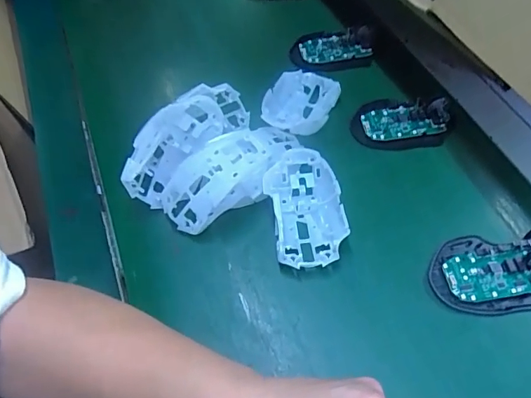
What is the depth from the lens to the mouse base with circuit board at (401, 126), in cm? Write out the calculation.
Opposite edges: (349, 126), (453, 122)
Real size parallel to the image plane ≈ 11.4 cm
Size in the image = √((453 − 349)² + (126 − 122)²) = 104 px
Focal length ≈ 460 px
Distance = focal length × real size ÷ size in the image = 460 × 11.4 ÷ 104 = 50.4 cm
